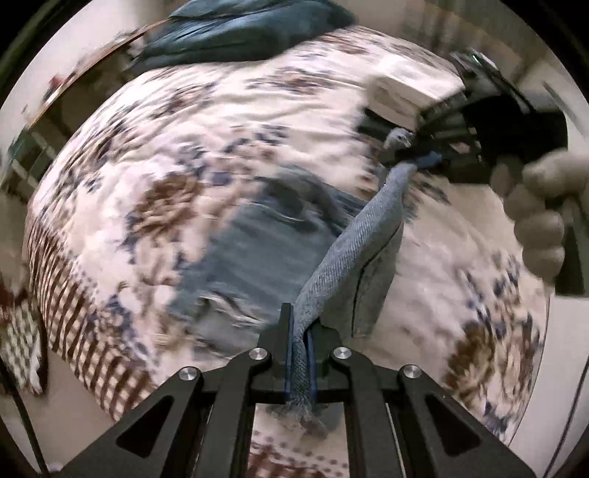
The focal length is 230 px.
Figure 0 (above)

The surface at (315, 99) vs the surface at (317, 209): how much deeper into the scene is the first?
112 mm
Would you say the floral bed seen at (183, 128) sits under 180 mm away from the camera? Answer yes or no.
no
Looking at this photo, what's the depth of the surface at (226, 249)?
298 mm
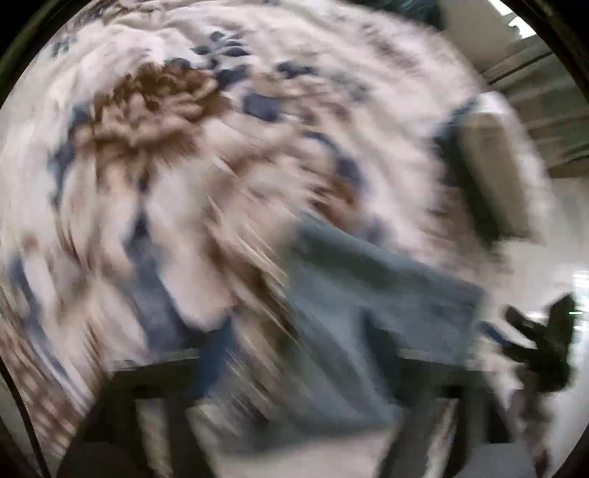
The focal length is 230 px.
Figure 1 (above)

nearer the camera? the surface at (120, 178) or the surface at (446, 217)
the surface at (120, 178)
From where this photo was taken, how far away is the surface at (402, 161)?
244 mm
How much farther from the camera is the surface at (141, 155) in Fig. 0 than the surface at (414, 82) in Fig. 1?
72 mm
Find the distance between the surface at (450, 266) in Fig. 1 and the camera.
273 mm
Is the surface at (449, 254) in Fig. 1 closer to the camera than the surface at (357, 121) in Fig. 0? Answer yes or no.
yes
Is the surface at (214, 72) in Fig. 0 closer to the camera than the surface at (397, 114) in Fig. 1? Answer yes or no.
no
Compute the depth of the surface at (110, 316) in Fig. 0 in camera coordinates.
253 mm
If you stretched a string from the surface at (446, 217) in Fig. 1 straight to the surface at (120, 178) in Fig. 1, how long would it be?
403 mm
